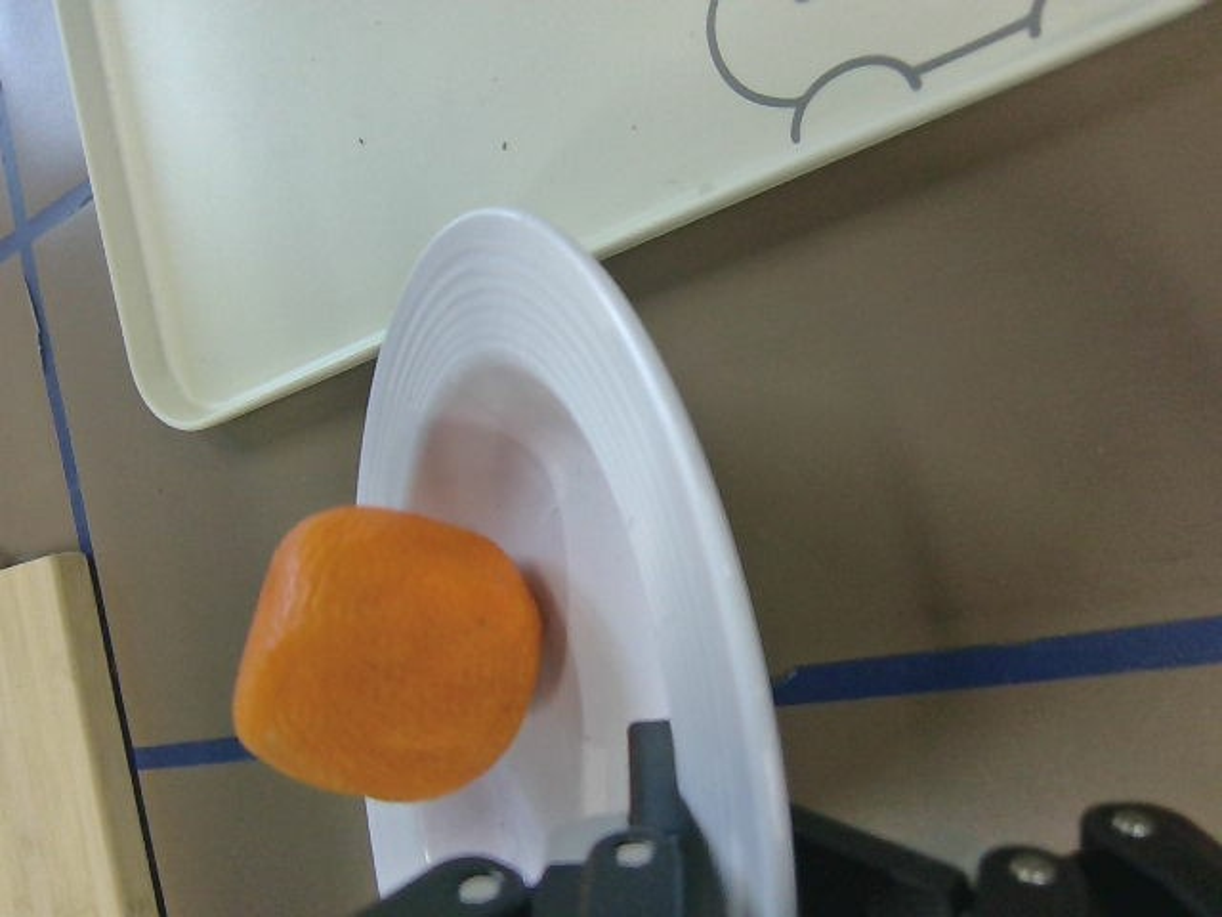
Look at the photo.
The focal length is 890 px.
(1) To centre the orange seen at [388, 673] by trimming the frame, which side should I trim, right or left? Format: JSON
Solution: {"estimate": "right"}
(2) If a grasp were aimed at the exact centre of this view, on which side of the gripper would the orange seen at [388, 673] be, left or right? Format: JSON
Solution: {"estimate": "left"}
